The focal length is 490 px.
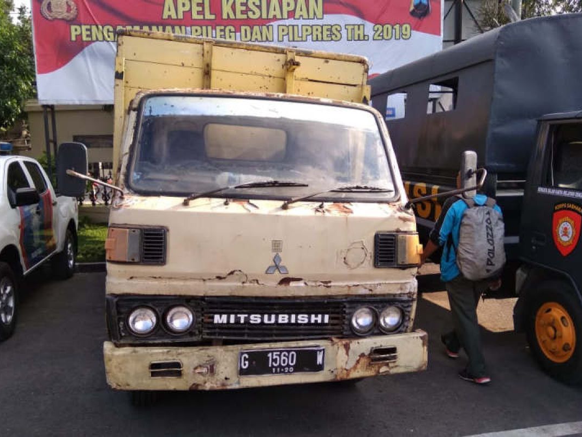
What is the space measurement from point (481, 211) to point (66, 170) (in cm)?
294

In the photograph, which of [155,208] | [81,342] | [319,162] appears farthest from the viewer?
[81,342]

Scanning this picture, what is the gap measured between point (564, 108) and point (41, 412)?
5097 mm

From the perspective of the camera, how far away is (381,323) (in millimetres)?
2995

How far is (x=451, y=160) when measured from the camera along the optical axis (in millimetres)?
5267

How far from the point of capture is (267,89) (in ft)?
13.4

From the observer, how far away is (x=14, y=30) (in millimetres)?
9798

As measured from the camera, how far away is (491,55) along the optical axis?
4617 millimetres

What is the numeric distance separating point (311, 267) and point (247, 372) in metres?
0.67

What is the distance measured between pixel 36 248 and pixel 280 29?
6162 mm

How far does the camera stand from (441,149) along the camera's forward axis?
5520 millimetres

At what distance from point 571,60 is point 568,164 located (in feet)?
4.31

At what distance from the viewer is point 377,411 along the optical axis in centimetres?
341

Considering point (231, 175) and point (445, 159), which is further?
point (445, 159)

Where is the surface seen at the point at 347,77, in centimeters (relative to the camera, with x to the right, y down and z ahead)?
(48, -118, 414)

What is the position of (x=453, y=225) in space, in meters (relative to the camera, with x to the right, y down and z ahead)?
(1.25, 0.05, 3.83)

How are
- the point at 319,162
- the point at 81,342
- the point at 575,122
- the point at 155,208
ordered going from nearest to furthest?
the point at 155,208 < the point at 319,162 < the point at 575,122 < the point at 81,342

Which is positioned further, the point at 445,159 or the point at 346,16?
the point at 346,16

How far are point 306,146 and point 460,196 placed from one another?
4.53ft

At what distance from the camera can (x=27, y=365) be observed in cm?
406

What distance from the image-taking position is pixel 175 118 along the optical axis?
315 centimetres

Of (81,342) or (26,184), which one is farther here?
(26,184)

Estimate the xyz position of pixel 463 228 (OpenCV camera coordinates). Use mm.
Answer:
(1304, 72, 3743)
